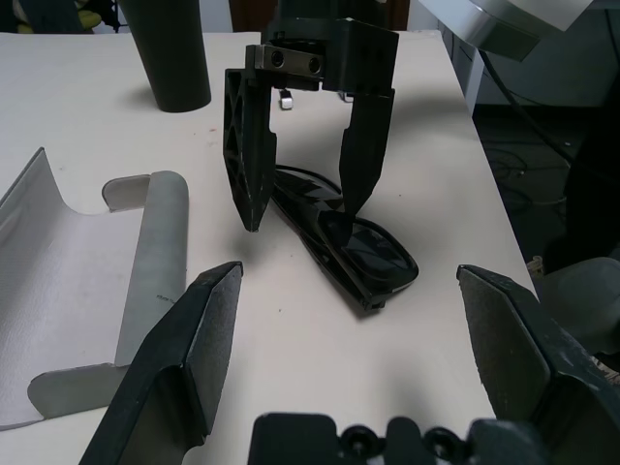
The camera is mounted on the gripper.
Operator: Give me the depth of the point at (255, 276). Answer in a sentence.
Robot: In this image, the depth of the point at (255, 276) is roughly 20.9 cm.
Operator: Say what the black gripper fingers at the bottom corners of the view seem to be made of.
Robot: Black plastic
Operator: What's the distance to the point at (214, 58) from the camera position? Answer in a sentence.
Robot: The distance from the camera to the point at (214, 58) comes out to 55.6 cm.
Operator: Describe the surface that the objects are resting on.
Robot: A plain white tabletop
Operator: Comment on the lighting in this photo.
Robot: The lighting is soft and rather dim, with faint shadows on the table and a dark area on the right.
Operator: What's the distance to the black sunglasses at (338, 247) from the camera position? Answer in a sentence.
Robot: The black sunglasses at (338, 247) are at a depth of 20.2 cm.
